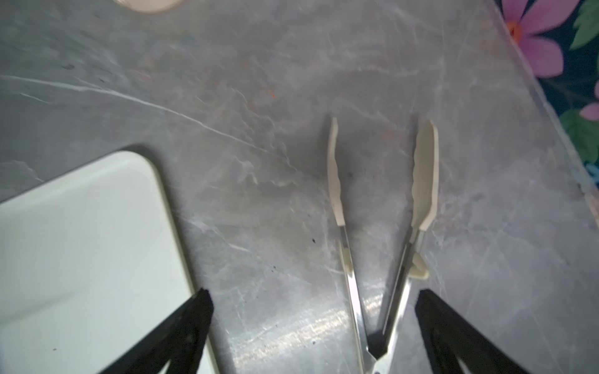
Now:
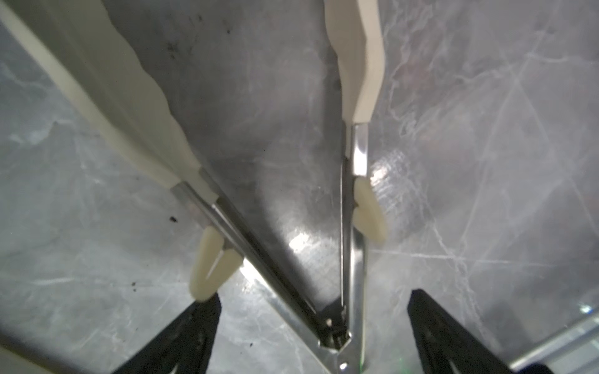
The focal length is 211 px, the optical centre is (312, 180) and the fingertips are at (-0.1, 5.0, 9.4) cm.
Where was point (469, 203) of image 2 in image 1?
[468, 295]
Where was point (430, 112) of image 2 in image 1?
[451, 239]
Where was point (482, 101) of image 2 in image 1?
[477, 243]
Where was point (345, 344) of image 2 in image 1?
[382, 358]
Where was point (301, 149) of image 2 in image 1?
[386, 232]
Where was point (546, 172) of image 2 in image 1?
[513, 297]
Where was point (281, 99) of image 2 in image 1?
[385, 207]
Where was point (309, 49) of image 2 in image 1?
[402, 194]
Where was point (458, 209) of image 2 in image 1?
[461, 298]
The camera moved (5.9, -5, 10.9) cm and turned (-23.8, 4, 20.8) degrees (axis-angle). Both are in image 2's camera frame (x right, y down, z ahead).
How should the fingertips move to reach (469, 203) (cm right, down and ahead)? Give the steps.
In image 1: (468, 295)
Lens distortion: small, but non-square pixels can throw off triangulation
Depth by eye ≈ 11.1 cm
Right of the camera = (x - centre x) · depth / focal length = (469 - 312) · 11.1 / 211 = 8.3 cm
Down from the camera = (y - centre y) · depth / focal length = (203 - 180) · 11.1 / 211 = 1.2 cm
From the fingertips = (right, down, depth) - fingertips = (8.3, 1.2, 11.1) - (-0.1, 5.0, 9.4) = (8.4, -3.8, 1.7) cm
Between the fingers? no
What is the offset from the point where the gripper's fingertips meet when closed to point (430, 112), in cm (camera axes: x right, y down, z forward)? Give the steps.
In image 1: (451, 239)
Lens distortion: small, but non-square pixels can throw off triangulation
Depth by eye ≈ 9.6 cm
Right of the camera ≈ 5.4 cm
Down from the camera ≈ -2.9 cm
From the fingertips = (right, down, depth) - fingertips = (5.4, -2.9, 9.6) - (-0.1, 5.0, 9.4) = (5.5, -7.9, 0.2) cm
Between the fingers? no
